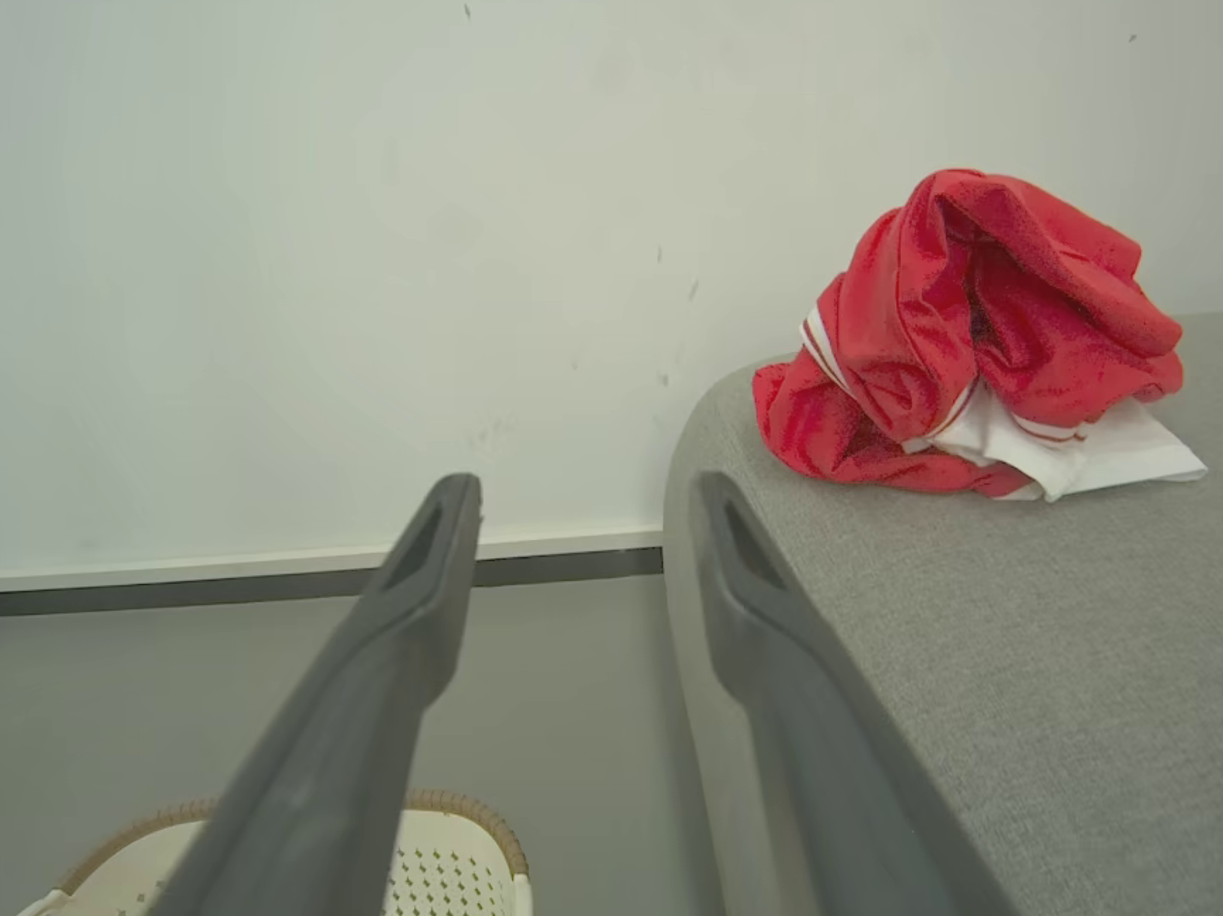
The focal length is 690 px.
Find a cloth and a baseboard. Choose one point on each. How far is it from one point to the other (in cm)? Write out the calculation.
Cloth: at (969, 380), depth ≈ 29.3 cm
Baseboard: at (321, 560), depth ≈ 80.2 cm
Offset across the image ≈ 50.9 cm
Depth offset = 80.2 − 29.3 = 50.9 cm
Straight-line distance = √(offset across the image² + depth offset²) = √(50.9² + 50.9²) = 72.0 cm
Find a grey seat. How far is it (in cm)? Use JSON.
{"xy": [1189, 666], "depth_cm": 24.1}
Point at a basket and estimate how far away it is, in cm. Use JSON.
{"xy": [460, 889], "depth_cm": 47.5}
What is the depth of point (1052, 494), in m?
0.308
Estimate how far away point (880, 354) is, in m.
0.297
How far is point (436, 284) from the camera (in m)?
0.654
